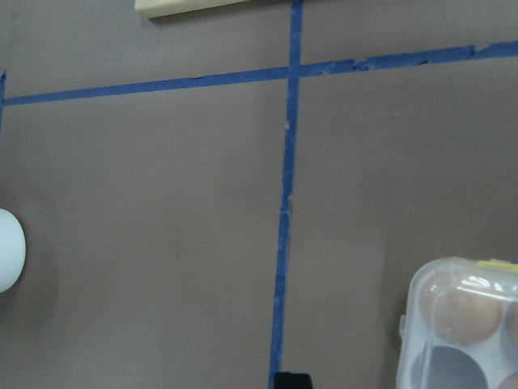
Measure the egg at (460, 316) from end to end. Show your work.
Actual size ≈ 4.1 cm
Edges: (459, 343), (462, 274)
Apparent size = √((462 − 459)² + (343 − 274)²) = 69 px
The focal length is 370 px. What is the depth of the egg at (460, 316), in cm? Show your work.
Depth = focal length × actual size ÷ apparent size = 370 × 4.1 ÷ 69 = 22.0 cm
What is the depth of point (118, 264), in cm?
37.6
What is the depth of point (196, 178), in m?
0.34
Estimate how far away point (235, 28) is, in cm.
33.6
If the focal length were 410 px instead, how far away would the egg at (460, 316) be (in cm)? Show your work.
Depth = focal length × actual size ÷ apparent size = 410 × 4.1 ÷ 69 = 24.4 cm
